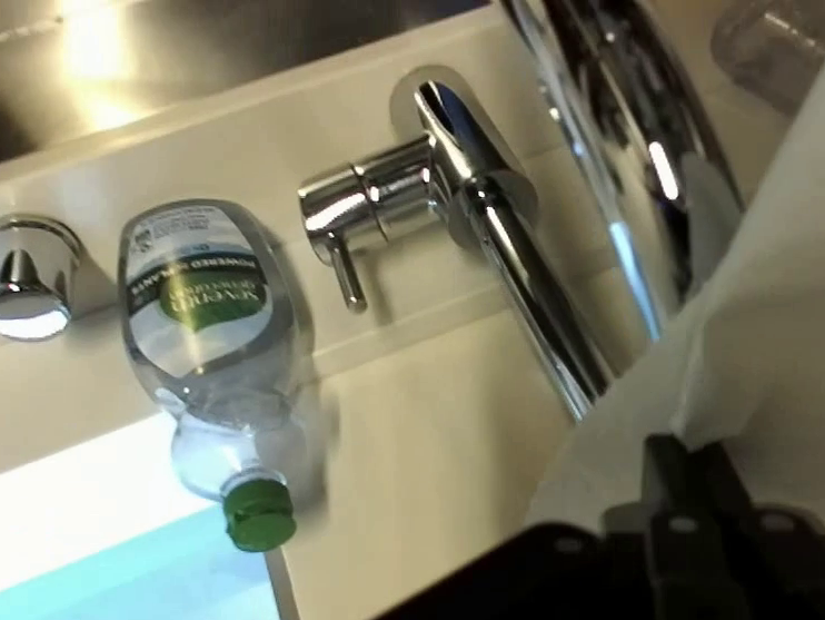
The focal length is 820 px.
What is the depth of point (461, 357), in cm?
50.0
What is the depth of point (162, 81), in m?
0.580
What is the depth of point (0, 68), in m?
0.541
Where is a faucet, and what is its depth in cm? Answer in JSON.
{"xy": [449, 179], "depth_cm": 44.6}
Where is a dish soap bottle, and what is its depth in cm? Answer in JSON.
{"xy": [207, 307], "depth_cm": 42.6}
